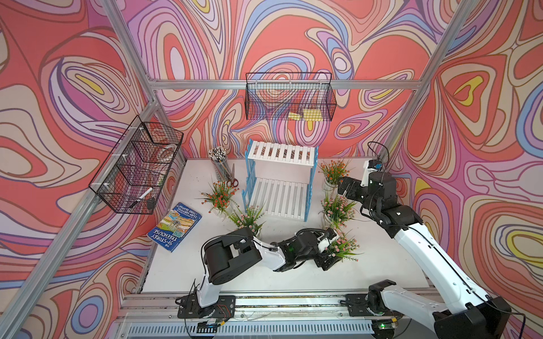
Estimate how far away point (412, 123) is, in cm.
101.1
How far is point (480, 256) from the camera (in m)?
0.67
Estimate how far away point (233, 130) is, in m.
1.12
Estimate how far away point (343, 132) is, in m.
1.14
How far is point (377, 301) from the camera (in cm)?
66.2
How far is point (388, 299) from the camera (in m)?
0.62
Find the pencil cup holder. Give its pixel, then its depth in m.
(217, 154), 0.986 m
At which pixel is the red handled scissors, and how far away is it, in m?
(233, 182), 1.111 m
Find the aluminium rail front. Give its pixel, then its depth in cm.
(325, 315), 74.0 cm
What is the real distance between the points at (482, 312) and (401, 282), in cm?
25.0
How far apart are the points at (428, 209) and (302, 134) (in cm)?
68.5
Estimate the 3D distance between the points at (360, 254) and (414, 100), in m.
0.76
